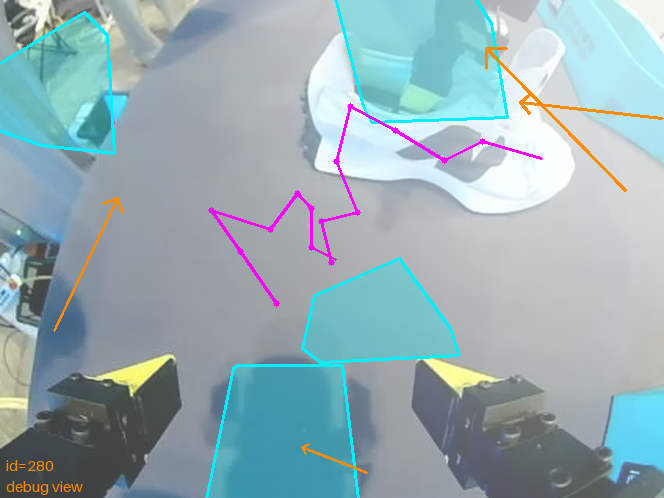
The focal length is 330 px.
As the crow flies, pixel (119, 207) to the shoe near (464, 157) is 33 centimeters.
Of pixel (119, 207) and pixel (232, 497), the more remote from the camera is pixel (119, 207).
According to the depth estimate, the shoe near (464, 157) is 25 centimeters from the camera.
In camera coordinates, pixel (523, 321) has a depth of 28 centimeters.
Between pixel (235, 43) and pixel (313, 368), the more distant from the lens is pixel (235, 43).
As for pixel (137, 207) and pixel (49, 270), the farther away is pixel (49, 270).
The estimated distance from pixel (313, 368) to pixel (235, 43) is 40 centimeters.
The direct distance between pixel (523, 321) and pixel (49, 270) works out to 103 centimeters.
